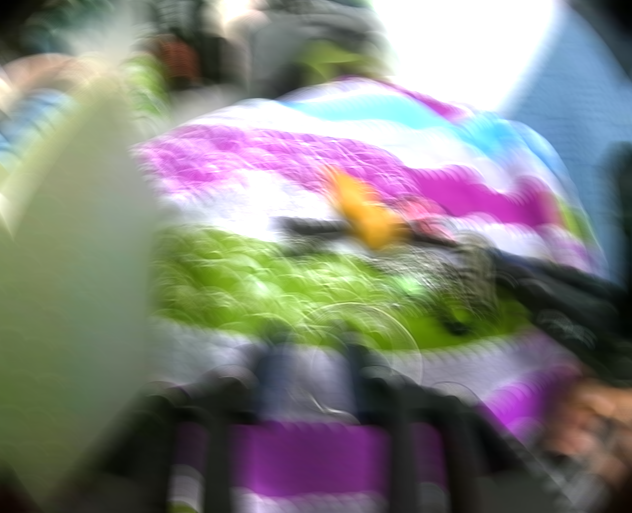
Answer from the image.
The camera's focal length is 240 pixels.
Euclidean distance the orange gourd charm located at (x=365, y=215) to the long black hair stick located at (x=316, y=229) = 3.1 cm
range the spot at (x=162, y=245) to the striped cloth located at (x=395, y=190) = 18.1 cm
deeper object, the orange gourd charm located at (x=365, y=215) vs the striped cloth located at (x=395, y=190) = the striped cloth
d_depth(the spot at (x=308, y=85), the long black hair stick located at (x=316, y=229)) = 35.2 cm
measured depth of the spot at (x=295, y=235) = 15.0 cm
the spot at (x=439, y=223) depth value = 16.8 cm
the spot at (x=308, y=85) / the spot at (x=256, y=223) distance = 55.9 cm
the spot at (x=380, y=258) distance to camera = 14.8 cm
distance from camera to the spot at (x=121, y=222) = 8.6 cm
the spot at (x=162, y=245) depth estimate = 13.3 cm
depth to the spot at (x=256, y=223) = 14.9 cm
